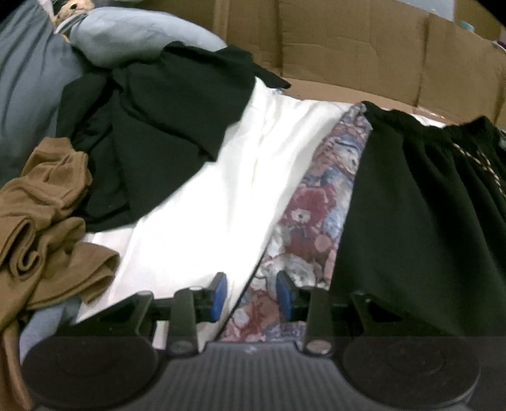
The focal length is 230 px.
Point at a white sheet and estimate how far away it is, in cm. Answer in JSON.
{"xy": [217, 223], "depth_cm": 19.5}
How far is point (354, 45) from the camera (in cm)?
29.1
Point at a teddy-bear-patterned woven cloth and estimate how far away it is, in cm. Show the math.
Location: (303, 244)
Opposite edges: (281, 217), (338, 245)
Apparent size = sqrt((338 - 281)^2 + (245 - 217)^2) = 64 px
True size ≈ 4.9 cm
Depth = focal length * true size / apparent size = 230 * 4.9 / 64 = 17.6 cm
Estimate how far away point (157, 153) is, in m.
0.200
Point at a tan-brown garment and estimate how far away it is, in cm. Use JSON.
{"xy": [64, 179], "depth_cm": 17.3}
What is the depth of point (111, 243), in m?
0.175
